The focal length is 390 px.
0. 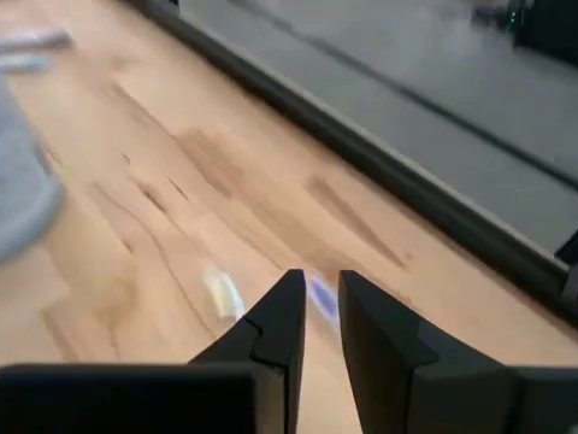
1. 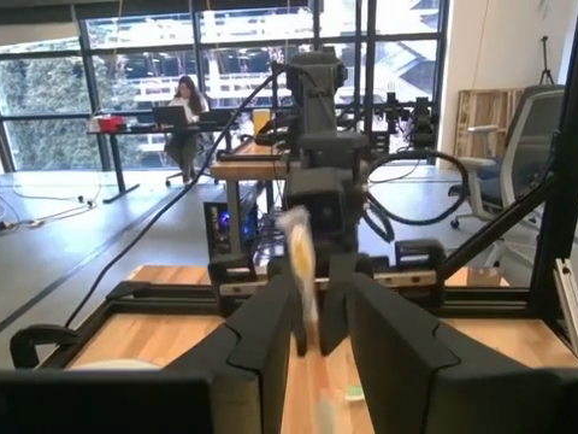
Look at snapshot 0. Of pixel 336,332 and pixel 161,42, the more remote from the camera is pixel 161,42.
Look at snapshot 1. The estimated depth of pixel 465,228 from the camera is 119.1 inches.
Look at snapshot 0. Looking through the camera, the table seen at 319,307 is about 9.7 inches away.
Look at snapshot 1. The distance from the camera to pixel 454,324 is 24.1 inches.
